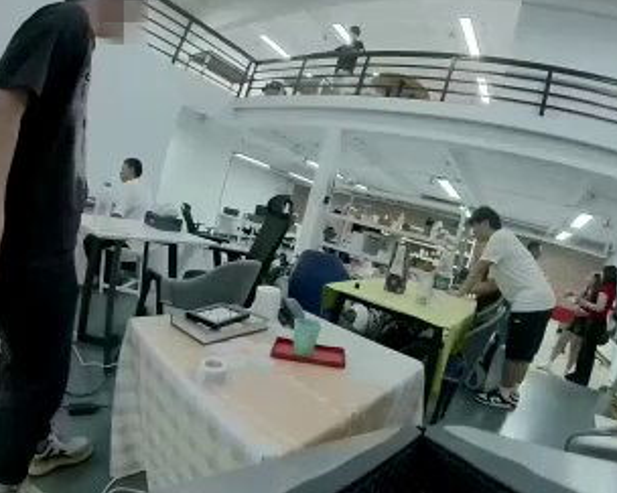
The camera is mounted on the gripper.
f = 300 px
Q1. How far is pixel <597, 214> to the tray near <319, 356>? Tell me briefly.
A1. Looks like 5.44 m.

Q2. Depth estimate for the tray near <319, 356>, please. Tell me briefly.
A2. Looks like 0.82 m.

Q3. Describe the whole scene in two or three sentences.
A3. This is a bright, busy indoor workspace with white walls, ceiling lights and a railed upper level. Several tables and chairs stand on the floor, with small items on the nearest cloth-covered table. People are spread around the room, including one standing close by on the left and another leaning over a table on the right.

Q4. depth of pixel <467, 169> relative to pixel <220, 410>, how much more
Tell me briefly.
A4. I'd say 3.88 m.

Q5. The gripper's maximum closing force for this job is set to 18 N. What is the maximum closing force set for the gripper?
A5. The gripper's maximum closing force is set to 18 N.

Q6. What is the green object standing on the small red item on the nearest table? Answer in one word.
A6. Cup

